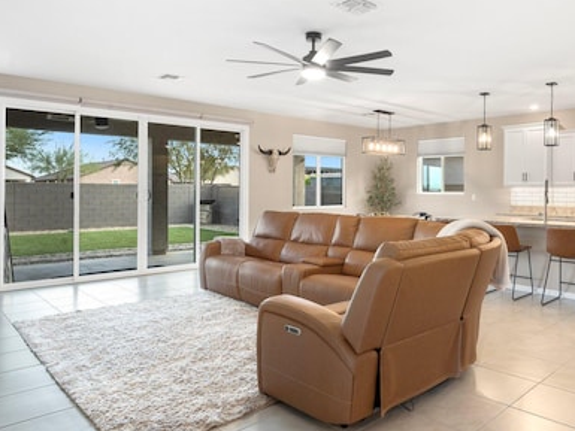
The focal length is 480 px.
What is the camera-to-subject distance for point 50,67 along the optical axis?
6.07 metres

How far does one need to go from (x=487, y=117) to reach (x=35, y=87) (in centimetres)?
704

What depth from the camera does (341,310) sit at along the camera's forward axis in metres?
2.94

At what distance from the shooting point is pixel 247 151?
8.58 metres

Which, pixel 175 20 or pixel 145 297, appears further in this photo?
pixel 145 297

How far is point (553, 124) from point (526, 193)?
97.6 inches

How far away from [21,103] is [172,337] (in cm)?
411

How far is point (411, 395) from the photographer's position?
8.85 feet

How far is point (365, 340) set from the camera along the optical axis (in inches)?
94.4

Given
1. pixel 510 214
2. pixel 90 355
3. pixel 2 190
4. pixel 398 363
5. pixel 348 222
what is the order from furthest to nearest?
pixel 510 214, pixel 2 190, pixel 348 222, pixel 90 355, pixel 398 363

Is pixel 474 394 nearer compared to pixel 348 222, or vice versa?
pixel 474 394

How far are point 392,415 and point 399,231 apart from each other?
7.65ft

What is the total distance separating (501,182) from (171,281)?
5.84 metres

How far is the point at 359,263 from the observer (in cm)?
483

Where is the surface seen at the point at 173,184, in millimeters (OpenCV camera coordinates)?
(-1726, -482, 7891)

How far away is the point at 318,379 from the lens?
101 inches

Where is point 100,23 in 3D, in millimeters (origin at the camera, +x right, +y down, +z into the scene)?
(-1564, -1643, 4448)

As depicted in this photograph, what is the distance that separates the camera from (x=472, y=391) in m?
2.96

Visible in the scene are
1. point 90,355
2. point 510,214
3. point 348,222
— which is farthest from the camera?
point 510,214

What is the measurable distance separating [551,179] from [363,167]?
397 cm

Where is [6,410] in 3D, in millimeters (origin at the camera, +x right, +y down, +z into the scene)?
(-1591, 1128, 3003)

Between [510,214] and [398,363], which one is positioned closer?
[398,363]

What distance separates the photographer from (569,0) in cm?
338
